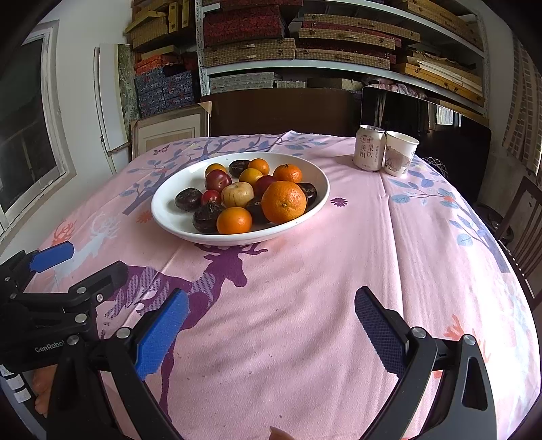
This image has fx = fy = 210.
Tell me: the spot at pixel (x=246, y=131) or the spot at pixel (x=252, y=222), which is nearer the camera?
Looks like the spot at pixel (x=252, y=222).
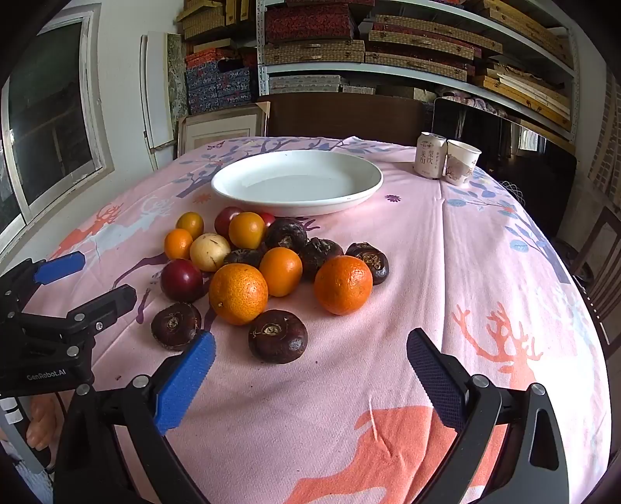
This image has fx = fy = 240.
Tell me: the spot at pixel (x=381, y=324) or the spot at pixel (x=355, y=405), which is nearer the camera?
Looks like the spot at pixel (x=355, y=405).
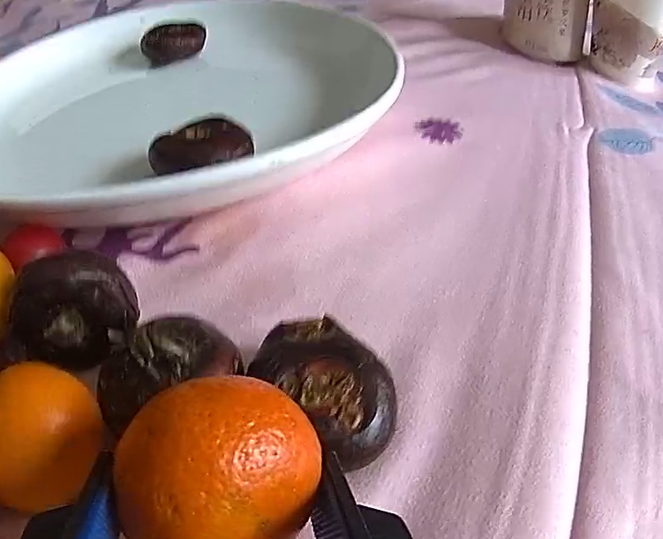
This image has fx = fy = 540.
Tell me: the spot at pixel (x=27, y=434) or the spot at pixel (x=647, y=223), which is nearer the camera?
Looks like the spot at pixel (x=27, y=434).
